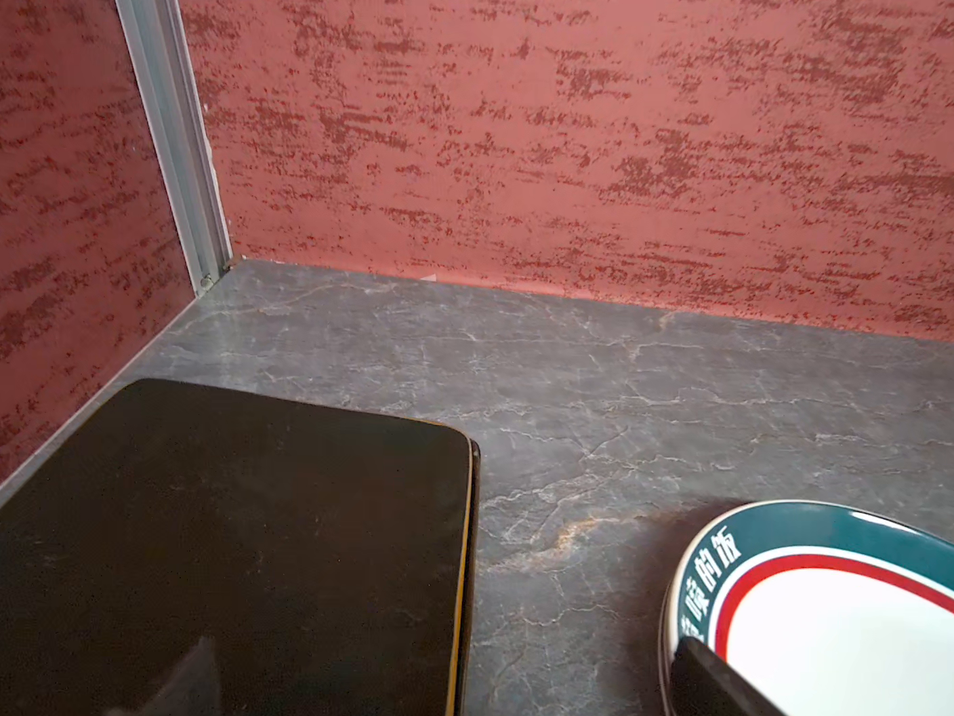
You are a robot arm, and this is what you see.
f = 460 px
Q: How far ahead along the tool axis is the round teal-rimmed plate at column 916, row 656 from the TCP?
A) 38 millimeters
B) 74 millimeters
C) 147 millimeters
A: B) 74 millimeters
Q: am i left of the round teal-rimmed plate
A) Yes
B) No
A: A) Yes
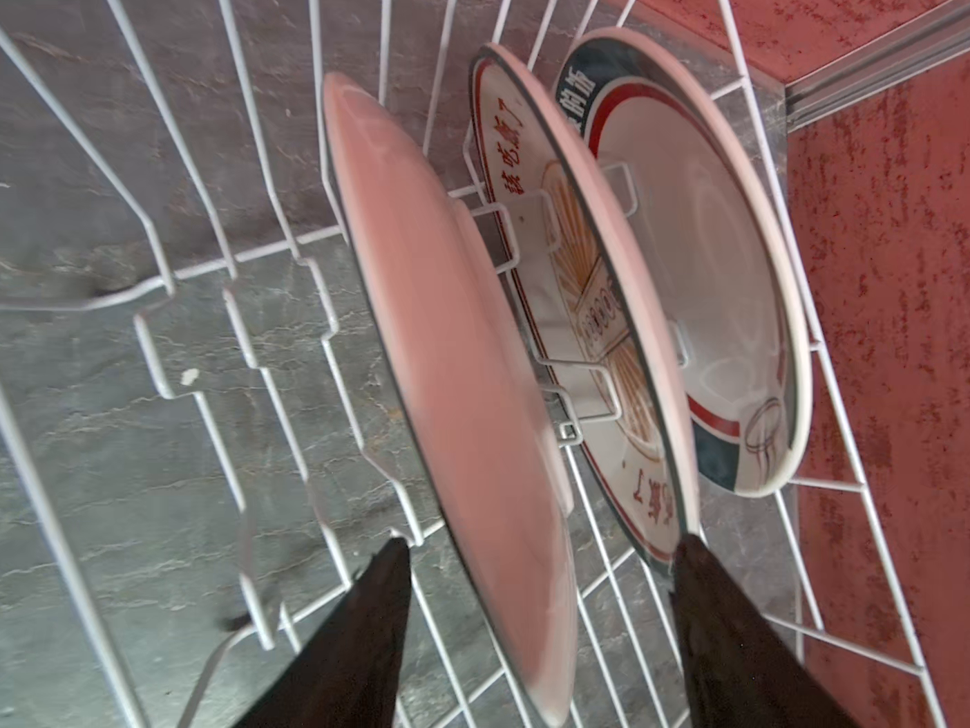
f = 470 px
Q: How far ahead along the tool axis is the rack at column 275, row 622 from the TCP?
A) 33 millimeters
B) 70 millimeters
A: B) 70 millimeters
Q: am i left of the rack
A) No
B) Yes
A: A) No
